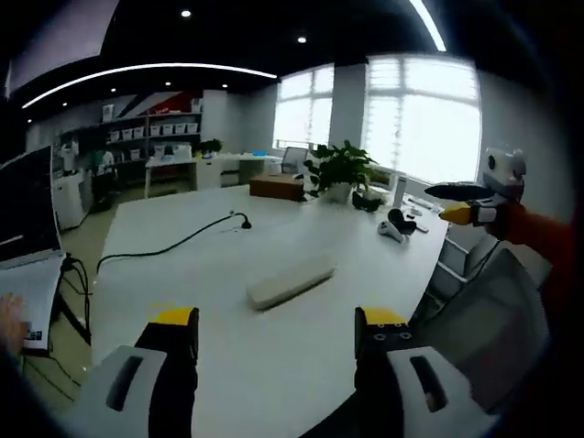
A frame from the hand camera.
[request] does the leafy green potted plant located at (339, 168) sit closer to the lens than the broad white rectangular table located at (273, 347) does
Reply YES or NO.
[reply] NO
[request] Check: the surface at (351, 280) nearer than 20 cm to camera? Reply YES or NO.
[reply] NO
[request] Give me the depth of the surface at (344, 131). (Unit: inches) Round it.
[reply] 116 in
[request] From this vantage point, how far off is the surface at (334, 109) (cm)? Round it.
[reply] 298 cm
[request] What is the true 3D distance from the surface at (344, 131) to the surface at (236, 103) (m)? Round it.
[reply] 4.06 m
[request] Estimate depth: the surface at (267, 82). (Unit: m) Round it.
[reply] 4.44 m
